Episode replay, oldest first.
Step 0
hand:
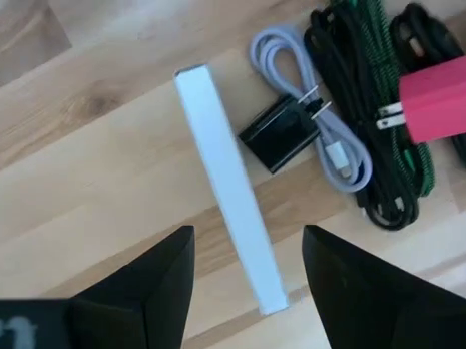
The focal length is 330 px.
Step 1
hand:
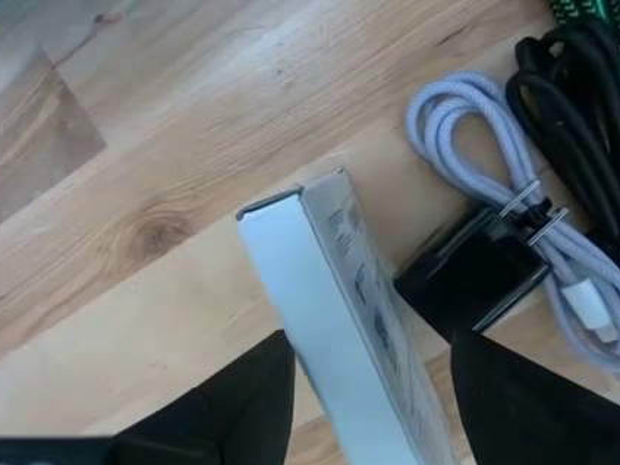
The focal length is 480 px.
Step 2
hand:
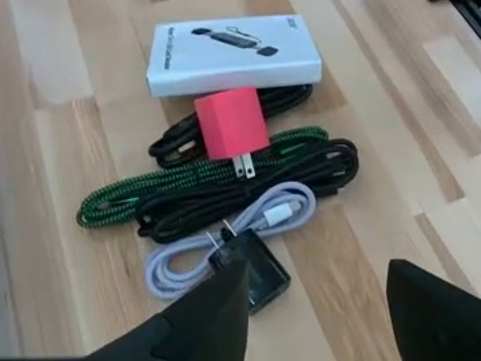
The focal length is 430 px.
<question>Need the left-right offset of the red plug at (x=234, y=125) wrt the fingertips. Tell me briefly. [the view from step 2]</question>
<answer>Estimate: 1.6 in to the left.</answer>
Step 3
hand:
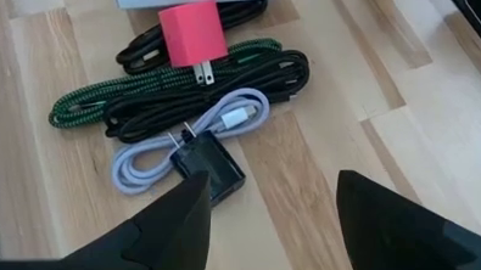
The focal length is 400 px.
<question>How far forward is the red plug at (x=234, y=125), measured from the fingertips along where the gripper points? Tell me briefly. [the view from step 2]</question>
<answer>6.4 in or so.</answer>
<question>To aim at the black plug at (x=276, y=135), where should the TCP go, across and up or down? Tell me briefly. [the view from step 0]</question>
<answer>The move is 0.8 in to the right and 0.7 in up.</answer>
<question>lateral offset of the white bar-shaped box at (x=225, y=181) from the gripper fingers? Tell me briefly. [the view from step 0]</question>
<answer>Probably 0.3 in to the left.</answer>
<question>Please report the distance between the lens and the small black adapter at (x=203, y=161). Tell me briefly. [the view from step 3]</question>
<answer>That's 9.5 in.</answer>
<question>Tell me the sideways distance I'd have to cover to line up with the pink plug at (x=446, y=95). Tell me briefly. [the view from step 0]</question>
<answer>Approximately 4.1 in to the right.</answer>
